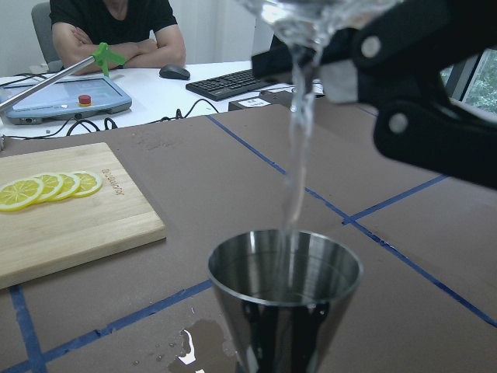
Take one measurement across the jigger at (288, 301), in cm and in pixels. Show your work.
Real span ≈ 4.1 cm
Edges: (219, 301), (349, 301)
Span in the image = 349 - 219 = 130 px
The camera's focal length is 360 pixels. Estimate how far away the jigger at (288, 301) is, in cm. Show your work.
Distance from the camera = focal length · real span / span in the image = 360 · 4.1 / 130 = 11.4 cm
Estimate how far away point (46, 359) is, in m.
0.293
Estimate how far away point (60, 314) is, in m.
0.329
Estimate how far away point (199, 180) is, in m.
0.548
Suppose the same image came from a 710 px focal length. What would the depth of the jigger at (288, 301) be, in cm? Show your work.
Distance from the camera = focal length · real span / span in the image = 710 · 4.1 / 130 = 22.4 cm
